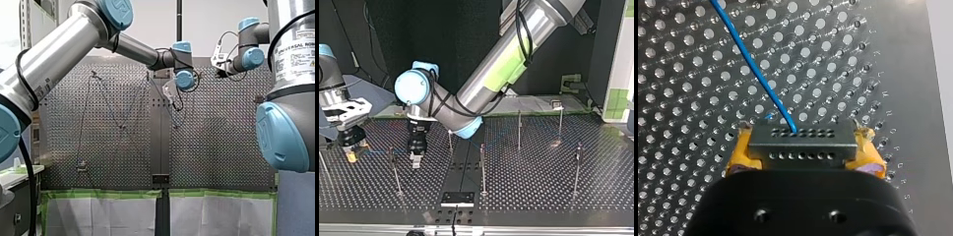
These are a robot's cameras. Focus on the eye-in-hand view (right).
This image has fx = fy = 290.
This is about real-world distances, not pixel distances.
[INFO] point-to-point distance the spot at pixel (884, 75)–the spot at pixel (782, 66): 0.10 metres
[INFO] the spot at pixel (716, 140) → the spot at pixel (639, 86) length: 0.09 metres
[INFO] camera range to the spot at pixel (716, 140): 0.31 metres
[INFO] the spot at pixel (647, 149)-the spot at pixel (912, 39) closer to camera: The spot at pixel (912, 39)
[INFO] d(the spot at pixel (647, 149), the spot at pixel (643, 32)): 0.12 metres
